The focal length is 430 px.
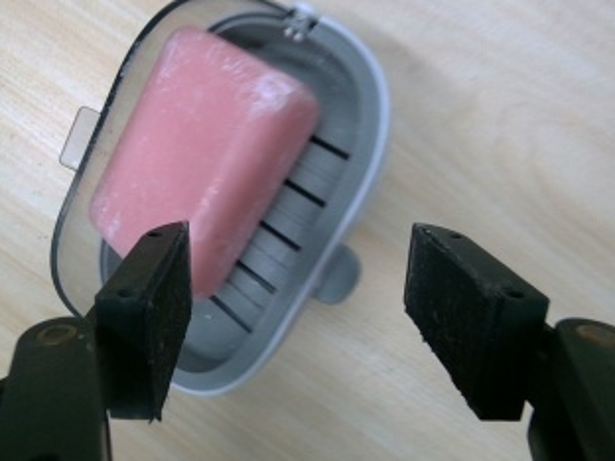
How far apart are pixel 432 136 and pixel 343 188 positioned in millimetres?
56

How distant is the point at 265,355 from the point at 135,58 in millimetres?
134

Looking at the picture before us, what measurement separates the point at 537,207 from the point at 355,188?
0.286 feet

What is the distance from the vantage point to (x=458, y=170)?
7.18 inches

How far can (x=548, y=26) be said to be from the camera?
172mm

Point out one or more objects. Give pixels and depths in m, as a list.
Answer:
- grey oval soap dish (369, 101): 0.146 m

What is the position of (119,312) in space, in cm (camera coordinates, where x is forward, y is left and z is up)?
(6.5, 3.0, -1.3)

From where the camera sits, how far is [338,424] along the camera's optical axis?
0.677 feet

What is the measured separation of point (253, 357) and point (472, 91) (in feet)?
0.437

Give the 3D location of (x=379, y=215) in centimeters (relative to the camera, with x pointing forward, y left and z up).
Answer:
(18.6, -3.0, 0.6)

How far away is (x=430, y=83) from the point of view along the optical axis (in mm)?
176

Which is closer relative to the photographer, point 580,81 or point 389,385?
point 580,81

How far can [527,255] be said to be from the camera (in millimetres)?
189

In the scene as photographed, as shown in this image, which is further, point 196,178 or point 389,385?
point 389,385

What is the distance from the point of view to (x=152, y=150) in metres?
0.151

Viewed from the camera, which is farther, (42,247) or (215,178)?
(42,247)

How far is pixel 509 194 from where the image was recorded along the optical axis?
18.4 centimetres

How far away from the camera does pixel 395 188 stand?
0.604 ft
